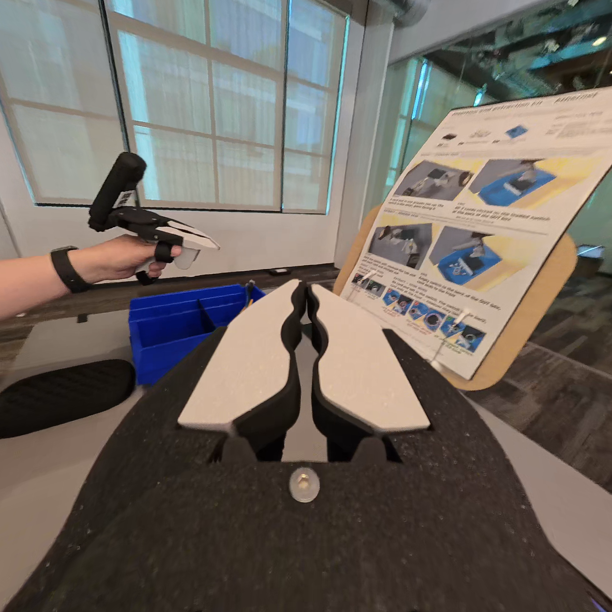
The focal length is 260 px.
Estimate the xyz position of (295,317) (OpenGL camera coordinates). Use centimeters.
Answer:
(-0.4, -0.4, -10.2)

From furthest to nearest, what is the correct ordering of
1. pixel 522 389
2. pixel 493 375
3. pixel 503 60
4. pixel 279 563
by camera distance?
pixel 503 60, pixel 522 389, pixel 493 375, pixel 279 563

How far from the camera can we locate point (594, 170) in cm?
30.2

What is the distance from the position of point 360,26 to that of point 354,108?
2.413 ft

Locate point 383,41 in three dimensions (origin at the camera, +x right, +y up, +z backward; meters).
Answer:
(0.818, 2.789, -2.705)

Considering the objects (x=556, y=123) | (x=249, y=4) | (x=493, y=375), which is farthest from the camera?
(x=249, y=4)

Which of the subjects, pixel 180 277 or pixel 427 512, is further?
pixel 180 277

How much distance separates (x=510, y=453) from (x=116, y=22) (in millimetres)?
3364

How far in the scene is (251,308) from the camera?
104mm

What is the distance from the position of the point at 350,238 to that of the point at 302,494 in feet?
12.28

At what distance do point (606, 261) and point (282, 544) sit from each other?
24.311 ft

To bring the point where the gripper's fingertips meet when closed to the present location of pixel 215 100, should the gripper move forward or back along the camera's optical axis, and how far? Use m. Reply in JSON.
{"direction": "forward", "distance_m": 2.338}

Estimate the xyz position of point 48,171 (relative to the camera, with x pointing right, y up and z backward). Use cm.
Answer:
(-207.6, 108.4, -207.1)

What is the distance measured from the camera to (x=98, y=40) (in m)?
1.95

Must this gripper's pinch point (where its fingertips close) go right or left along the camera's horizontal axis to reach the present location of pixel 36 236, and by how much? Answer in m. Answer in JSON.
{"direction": "left", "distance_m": 2.239}

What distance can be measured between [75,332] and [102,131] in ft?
8.09

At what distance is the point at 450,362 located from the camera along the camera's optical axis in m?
0.36

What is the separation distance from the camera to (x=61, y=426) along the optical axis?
0.39 m

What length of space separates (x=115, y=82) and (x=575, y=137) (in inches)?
119.25

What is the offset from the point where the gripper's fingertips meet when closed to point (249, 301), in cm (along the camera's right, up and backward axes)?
(-14.4, 0.2, -50.9)

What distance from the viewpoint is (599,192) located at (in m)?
4.89

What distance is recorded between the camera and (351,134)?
10.747 ft

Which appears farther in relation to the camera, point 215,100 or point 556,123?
point 215,100

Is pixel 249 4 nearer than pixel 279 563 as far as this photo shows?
No

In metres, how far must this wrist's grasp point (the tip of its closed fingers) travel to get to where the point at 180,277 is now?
3.11

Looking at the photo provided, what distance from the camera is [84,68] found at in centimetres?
196.5

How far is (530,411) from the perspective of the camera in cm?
149.6
